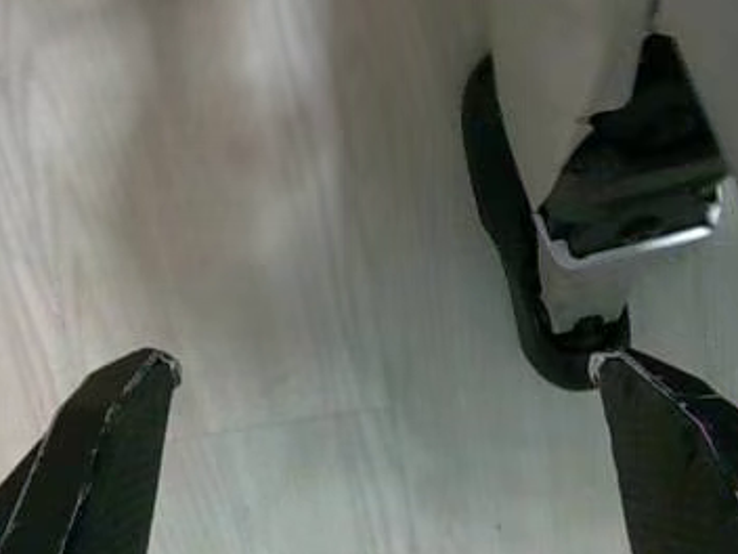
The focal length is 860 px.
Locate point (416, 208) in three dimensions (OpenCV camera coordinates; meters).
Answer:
(0.028, -0.042, 0.521)

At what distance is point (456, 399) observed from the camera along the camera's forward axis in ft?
1.791

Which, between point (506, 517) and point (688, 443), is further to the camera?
point (506, 517)

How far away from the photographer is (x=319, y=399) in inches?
21.45

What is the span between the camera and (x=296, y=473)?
55.6cm

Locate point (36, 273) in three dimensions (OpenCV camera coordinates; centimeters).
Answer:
(-21.2, -0.2, 53.0)

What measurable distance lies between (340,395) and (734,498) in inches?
18.50

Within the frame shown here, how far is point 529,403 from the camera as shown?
0.548 meters

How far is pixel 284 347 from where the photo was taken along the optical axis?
0.539 metres

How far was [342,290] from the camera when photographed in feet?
1.746

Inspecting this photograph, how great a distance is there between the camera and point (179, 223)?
52.4cm

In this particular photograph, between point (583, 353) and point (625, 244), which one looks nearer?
point (625, 244)

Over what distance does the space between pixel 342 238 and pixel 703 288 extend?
22.3cm

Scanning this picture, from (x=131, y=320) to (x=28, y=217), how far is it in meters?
0.091

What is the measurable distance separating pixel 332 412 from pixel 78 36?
0.919ft

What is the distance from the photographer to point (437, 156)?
51.4 centimetres
